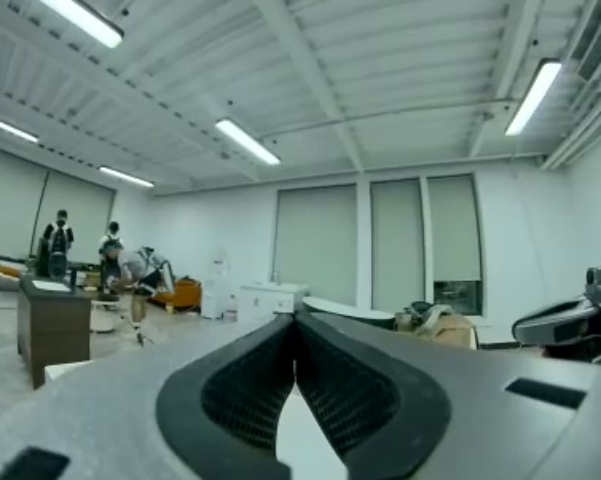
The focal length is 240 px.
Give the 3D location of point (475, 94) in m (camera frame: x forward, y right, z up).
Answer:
(1.941, 1.883, 1.429)

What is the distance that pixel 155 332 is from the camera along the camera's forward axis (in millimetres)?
2972

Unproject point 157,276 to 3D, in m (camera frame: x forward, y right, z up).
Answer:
(2.714, -1.747, -0.503)

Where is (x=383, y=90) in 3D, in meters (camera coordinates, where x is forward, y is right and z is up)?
(2.065, 0.862, 1.470)

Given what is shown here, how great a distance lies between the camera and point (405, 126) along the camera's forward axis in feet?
8.780

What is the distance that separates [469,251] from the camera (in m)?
3.238

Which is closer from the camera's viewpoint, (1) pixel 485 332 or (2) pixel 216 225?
(1) pixel 485 332

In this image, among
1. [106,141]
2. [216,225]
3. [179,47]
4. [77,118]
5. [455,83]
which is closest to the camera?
[179,47]

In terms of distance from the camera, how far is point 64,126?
8.305 ft

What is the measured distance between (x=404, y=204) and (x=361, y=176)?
0.829 metres

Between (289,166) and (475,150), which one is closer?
(475,150)

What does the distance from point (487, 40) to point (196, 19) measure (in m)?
2.337

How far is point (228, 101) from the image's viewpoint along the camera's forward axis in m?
2.290

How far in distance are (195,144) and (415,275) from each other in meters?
3.674

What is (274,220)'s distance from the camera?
4.280m

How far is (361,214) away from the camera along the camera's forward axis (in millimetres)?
3778

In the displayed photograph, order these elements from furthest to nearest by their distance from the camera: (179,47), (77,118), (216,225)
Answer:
1. (216,225)
2. (77,118)
3. (179,47)

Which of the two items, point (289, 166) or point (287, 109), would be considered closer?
point (287, 109)

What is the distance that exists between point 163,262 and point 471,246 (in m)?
4.235

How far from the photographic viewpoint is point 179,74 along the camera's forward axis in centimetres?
182.1

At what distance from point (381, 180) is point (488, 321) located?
2.650 m

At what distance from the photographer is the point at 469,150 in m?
2.886

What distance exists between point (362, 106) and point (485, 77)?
1303 mm
